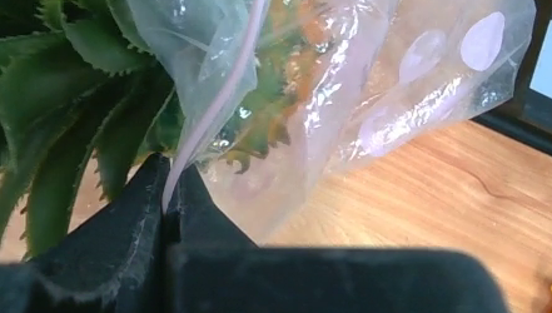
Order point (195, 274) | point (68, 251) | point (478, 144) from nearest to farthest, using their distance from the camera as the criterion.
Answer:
point (195, 274) → point (68, 251) → point (478, 144)

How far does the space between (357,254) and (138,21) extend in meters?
0.10

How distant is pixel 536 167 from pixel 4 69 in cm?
30.1

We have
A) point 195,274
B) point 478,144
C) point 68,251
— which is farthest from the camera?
point 478,144

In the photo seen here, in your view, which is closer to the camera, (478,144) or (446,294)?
(446,294)

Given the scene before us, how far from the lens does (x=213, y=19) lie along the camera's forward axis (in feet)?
0.40

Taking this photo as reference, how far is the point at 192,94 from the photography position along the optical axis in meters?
0.12

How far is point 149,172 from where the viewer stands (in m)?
0.13

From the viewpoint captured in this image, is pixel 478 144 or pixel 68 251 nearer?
pixel 68 251

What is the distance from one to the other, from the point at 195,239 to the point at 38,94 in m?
0.04

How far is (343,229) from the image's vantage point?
28.5 cm

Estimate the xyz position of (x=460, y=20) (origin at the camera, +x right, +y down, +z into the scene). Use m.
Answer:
(0.074, -0.056, 0.227)

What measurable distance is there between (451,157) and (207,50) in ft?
0.70

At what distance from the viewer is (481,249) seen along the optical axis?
312mm

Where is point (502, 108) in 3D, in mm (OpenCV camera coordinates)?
(110, -25, 284)

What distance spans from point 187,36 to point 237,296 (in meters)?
0.10

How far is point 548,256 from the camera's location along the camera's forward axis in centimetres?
32.7

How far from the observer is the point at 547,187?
1.067 ft

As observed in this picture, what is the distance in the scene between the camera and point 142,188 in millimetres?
117

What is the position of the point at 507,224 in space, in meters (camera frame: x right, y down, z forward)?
(0.123, 0.036, 0.317)

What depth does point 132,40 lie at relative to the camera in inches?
4.75
